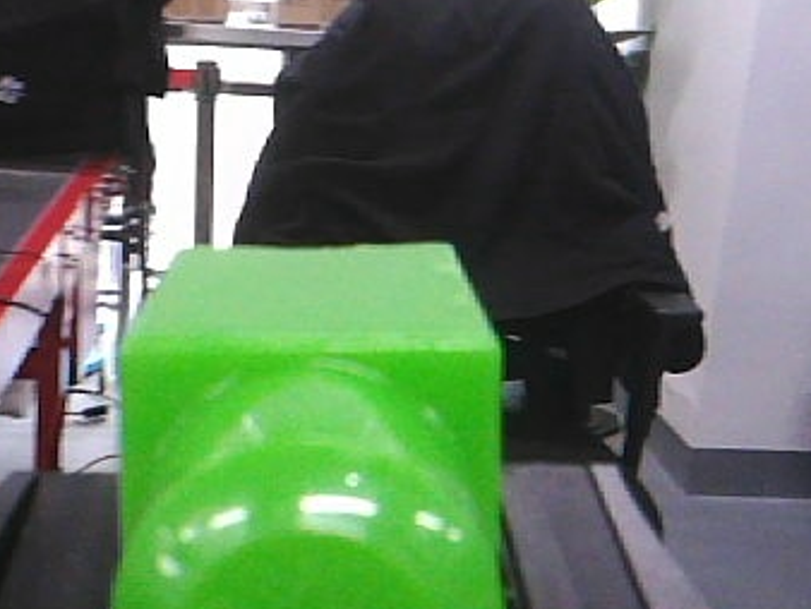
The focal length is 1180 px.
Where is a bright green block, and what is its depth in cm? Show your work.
Pixel: (310, 607)
Edges: (125, 540), (497, 540)
Size in pixels = 497 - 125 = 372 px
Actual size ~ 2.7 cm
Distance from the camera = focal length * actual size / size in pixels = 1180 * 2.7 / 372 = 8.6 cm
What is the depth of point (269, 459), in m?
0.084
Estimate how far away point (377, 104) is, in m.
1.774
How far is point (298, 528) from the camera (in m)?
0.080
